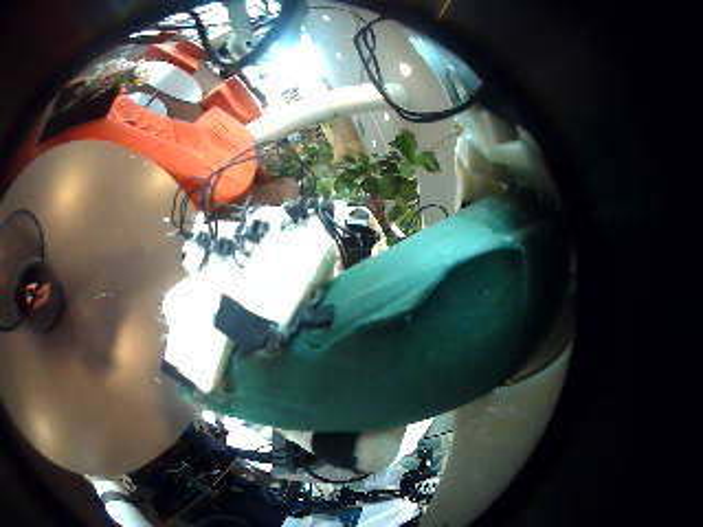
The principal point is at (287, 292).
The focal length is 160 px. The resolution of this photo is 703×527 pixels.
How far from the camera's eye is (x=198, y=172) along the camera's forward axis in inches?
27.90

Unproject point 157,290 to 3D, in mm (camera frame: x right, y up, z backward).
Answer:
(-352, 4, -380)

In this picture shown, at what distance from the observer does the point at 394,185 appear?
1185mm

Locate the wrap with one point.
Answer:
[418,330]

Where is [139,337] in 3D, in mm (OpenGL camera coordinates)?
(-361, -111, -313)

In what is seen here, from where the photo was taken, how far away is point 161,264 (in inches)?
15.78

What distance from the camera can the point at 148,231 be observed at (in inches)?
14.43

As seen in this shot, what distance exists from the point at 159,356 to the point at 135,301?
0.511 ft

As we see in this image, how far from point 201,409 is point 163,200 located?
68.3cm

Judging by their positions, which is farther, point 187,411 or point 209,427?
point 209,427

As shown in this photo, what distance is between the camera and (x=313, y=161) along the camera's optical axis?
168.9 centimetres

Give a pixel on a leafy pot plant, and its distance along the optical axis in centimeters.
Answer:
[363,176], 149.7 centimeters

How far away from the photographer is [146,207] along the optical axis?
1.170 feet

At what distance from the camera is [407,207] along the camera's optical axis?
49.54 inches

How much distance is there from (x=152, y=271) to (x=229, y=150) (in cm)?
175.5

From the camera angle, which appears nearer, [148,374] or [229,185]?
[148,374]

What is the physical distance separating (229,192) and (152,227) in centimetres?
119.0

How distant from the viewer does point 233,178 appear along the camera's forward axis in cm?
138.7

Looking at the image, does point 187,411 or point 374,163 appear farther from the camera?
point 374,163

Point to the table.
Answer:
(88, 374)
